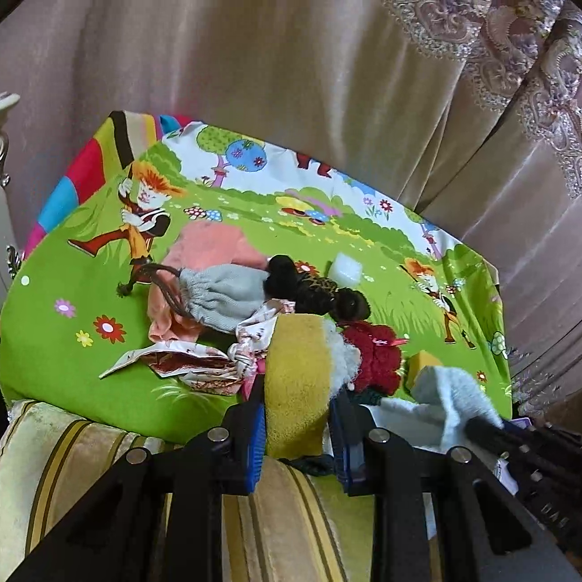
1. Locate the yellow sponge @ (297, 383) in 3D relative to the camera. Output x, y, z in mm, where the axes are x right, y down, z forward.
1, 25, 93
